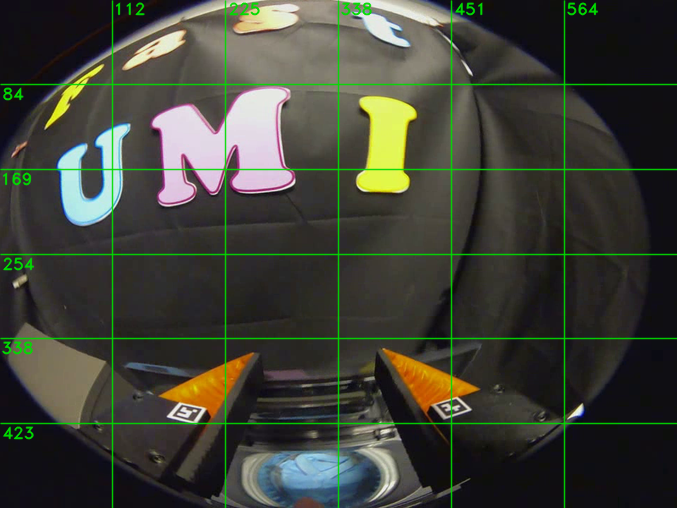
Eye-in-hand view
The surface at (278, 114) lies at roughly 44.3 cm from the camera.
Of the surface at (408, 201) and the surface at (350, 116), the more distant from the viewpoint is the surface at (408, 201).
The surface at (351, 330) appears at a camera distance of 75.4 cm.
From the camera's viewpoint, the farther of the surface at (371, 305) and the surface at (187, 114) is the surface at (371, 305).
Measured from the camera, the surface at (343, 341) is 76.8 cm away.
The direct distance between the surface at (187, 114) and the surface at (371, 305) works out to 84.5 cm.
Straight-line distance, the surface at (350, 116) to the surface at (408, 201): 30.6 cm.
